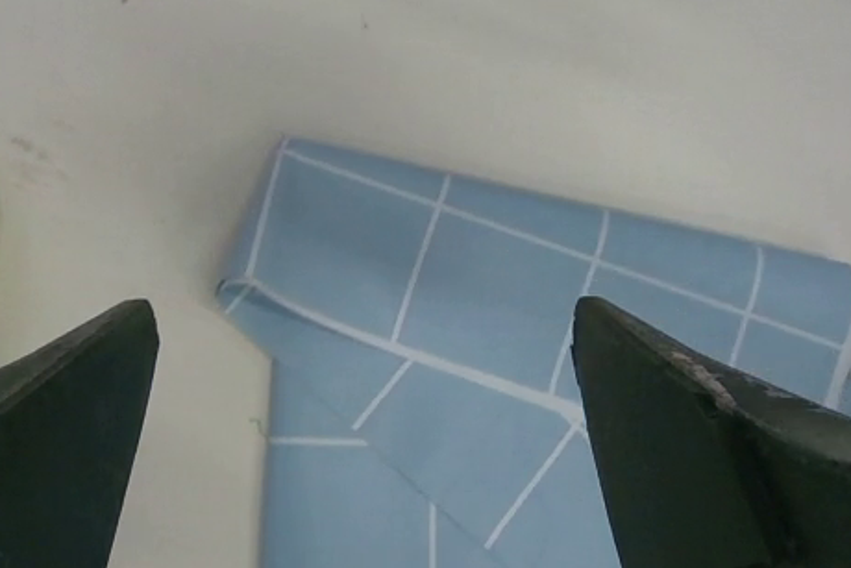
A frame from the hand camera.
(1) I need the approach-axis distance from the fingertips to the cloth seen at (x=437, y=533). Use m. Return JSON.
Solution: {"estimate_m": 0.019}
(2) How far should the hand move laterally to line up with the cloth (m)? Return JSON. Count left as positive.
Solution: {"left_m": -0.033}
